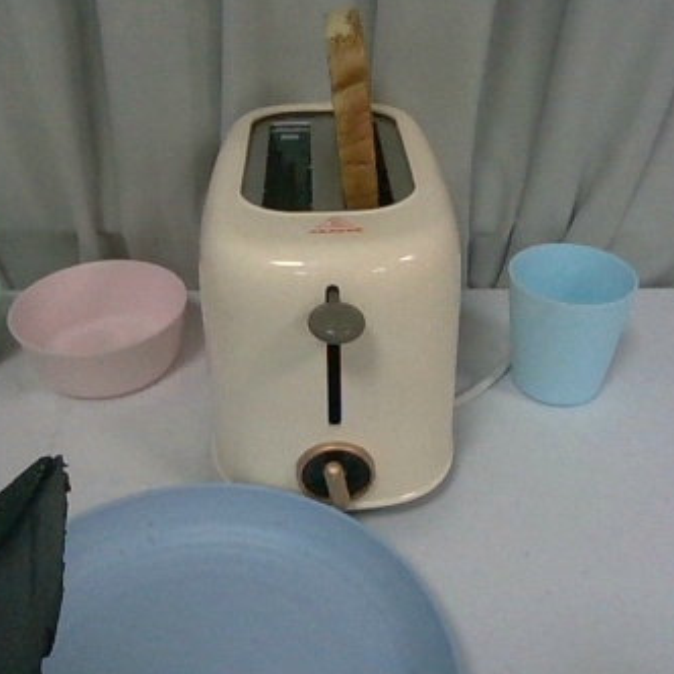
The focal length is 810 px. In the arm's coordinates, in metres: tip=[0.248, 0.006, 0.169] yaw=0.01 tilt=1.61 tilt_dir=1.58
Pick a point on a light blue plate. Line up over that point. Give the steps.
Light blue plate: pixel (238, 626)
Where the gripper would land: below the image
Offset right in the image ≈ -0.043 m
Offset up in the image ≈ 0.175 m
Image right, in the arm's axes = (cos(yaw), sin(yaw)) = (cos(0.01), sin(0.01)) = (1.000, 0.010)
Image up, in the arm's axes = (-sin(yaw), cos(yaw)) = (-0.010, 1.000)
Move = offset right × image right + offset up × image up = -0.043 × (1.000, 0.010) + 0.175 × (-0.010, 1.000) = (-0.045, 0.175) m
New position = tip + move = (0.248, 0.006) + (-0.045, 0.175) = (0.203, 0.181) m
Distance to move = √((-0.045)² + 0.175²) = 0.181 m
Already lined up (within 0.02 m)? 0.181 ≥ 0.02, so no
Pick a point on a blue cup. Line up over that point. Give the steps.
Blue cup: pixel (569, 319)
Where the gripper would land: below the image
Offset right in the image ≈ 0.143 m
Offset up in the image ≈ 0.328 m
Image right, in the arm's axes = (cos(yaw), sin(yaw)) = (cos(0.01), sin(0.01)) = (1.000, 0.010)
Image up, in the arm's axes = (-sin(yaw), cos(yaw)) = (-0.010, 1.000)
Move = offset right × image right + offset up × image up = 0.143 × (1.000, 0.010) + 0.328 × (-0.010, 1.000) = (0.140, 0.329) m
New position = tip + move = (0.248, 0.006) + (0.140, 0.329) = (0.388, 0.335) m
Distance to move = √(0.140² + 0.329²) = 0.358 m
Already lined up (within 0.02 m)? 0.358 ≥ 0.02, so no
